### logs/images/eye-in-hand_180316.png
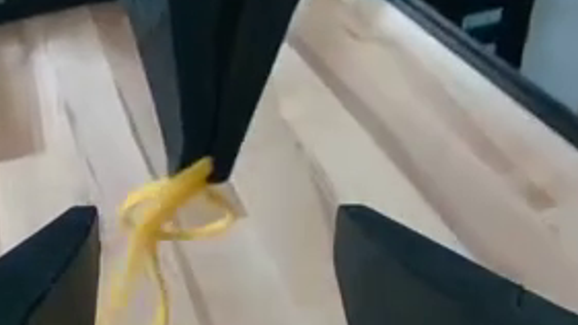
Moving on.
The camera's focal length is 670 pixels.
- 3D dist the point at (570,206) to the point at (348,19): 23 cm
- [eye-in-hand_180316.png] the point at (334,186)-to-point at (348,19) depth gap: 15 cm
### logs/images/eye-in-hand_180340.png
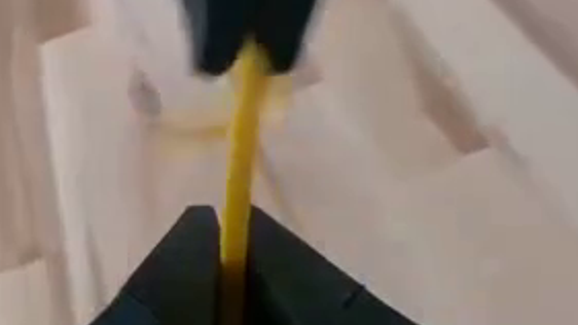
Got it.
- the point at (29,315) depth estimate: 25 cm
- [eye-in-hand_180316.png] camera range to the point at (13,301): 7 cm
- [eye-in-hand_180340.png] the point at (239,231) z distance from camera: 9 cm
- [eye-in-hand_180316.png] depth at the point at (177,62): 14 cm
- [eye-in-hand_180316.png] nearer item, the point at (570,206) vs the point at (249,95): the point at (249,95)
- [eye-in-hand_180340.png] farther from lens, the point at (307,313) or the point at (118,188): the point at (118,188)
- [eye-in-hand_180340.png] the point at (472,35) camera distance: 32 cm
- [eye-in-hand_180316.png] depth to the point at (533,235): 35 cm
